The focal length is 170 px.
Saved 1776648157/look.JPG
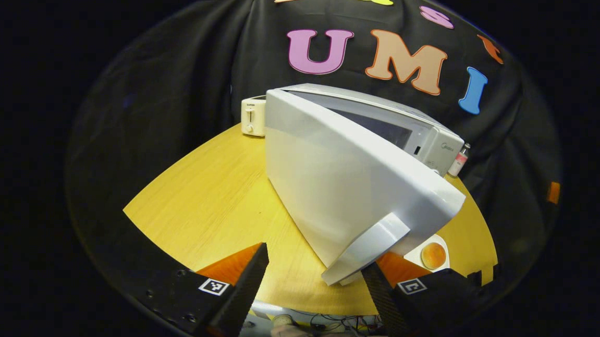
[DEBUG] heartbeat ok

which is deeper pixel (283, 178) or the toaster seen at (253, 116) I'd go with the toaster seen at (253, 116).
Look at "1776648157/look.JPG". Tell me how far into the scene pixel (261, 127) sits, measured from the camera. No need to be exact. About 648 millimeters from the camera.
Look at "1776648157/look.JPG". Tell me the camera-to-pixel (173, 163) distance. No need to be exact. 601 millimeters.
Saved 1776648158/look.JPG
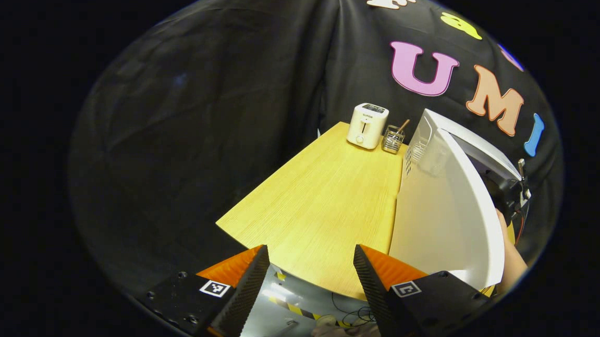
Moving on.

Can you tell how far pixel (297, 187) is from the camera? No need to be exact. Looks like 452 millimeters.
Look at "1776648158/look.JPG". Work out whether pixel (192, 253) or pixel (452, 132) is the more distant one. Pixel (192, 253) is more distant.
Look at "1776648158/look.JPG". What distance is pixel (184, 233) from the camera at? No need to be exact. It's about 430 millimeters away.
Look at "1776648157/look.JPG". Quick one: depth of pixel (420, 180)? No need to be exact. 86 millimeters, roughly.
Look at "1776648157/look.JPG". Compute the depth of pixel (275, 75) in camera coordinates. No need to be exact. The camera is 754 millimeters from pixel (275, 75).
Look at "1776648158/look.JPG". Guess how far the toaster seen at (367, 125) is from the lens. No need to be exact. 583 millimeters, roughly.
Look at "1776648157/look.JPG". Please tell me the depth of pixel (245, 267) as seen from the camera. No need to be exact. Looks like 95 millimeters.
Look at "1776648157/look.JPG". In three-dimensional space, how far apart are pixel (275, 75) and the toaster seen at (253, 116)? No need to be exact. roughly 359 millimeters
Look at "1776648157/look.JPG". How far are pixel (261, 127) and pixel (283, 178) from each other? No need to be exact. Straight line: 420 millimeters.
